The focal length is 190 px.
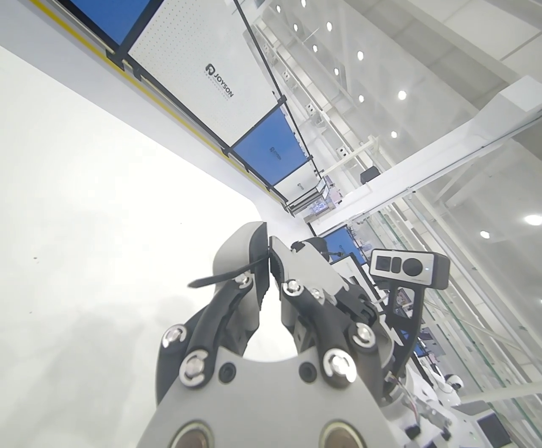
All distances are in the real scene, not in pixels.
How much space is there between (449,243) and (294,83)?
4.922 meters

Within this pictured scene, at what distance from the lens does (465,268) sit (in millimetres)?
3711

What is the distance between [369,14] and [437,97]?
6.489 ft

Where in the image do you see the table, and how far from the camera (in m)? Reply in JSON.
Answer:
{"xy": [85, 204], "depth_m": 0.227}

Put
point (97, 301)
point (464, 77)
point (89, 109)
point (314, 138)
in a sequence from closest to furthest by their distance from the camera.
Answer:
point (97, 301)
point (89, 109)
point (464, 77)
point (314, 138)

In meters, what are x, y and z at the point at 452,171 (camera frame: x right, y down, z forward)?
(3.283, -0.967, 3.262)

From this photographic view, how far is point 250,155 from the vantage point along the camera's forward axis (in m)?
2.243

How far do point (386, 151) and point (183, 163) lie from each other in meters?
5.001

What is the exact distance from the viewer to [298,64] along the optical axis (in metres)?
4.683

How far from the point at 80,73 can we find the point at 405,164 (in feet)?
12.325

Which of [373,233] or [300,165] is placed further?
[373,233]

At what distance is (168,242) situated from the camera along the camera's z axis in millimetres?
309

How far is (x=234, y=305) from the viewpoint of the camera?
8.4cm

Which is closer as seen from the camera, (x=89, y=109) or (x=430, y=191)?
(x=89, y=109)

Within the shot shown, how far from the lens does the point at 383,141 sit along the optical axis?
4165mm

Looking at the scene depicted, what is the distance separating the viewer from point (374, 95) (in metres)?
3.893

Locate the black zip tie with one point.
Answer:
[220,277]

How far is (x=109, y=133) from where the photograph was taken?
0.309m

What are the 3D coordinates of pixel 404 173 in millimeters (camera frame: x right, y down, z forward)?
(2204, -837, 2949)
